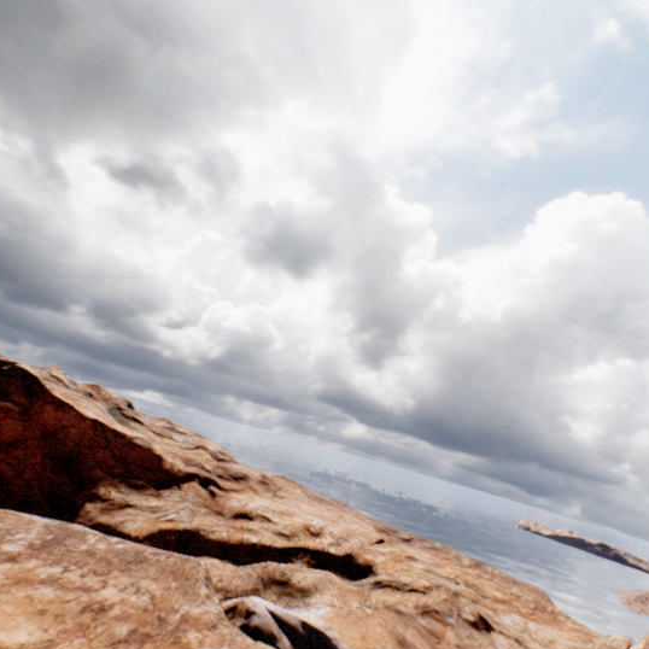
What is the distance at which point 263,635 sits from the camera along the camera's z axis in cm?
1415

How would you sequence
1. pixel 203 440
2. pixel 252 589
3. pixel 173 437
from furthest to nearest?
1. pixel 203 440
2. pixel 173 437
3. pixel 252 589

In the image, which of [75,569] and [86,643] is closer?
[86,643]

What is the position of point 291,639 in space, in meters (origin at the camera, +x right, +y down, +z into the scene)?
(-1.40, 13.12, 15.04)

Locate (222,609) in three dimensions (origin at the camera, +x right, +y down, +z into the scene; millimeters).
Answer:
(-4249, 11938, 15135)

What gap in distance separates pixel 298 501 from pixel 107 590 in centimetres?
3112

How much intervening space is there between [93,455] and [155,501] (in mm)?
6214

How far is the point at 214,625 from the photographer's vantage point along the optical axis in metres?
13.9

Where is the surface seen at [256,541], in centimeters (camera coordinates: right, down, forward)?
(-511, 1629, 2749)

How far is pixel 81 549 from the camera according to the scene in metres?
16.2

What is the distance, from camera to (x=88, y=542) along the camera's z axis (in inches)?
660

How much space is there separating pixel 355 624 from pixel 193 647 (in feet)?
25.5

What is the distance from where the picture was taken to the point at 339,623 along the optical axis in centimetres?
1655

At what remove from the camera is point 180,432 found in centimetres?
5273

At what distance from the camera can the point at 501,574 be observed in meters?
47.0

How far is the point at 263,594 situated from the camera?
1826 centimetres

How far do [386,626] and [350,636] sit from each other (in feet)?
10.5

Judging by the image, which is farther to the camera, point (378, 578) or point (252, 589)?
point (378, 578)

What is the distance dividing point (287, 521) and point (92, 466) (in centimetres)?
1749

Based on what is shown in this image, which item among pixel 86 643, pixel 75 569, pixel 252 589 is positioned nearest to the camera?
pixel 86 643

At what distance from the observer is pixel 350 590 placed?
1987 centimetres

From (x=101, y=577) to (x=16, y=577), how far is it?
9.54 feet

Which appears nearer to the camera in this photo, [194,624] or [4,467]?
[194,624]
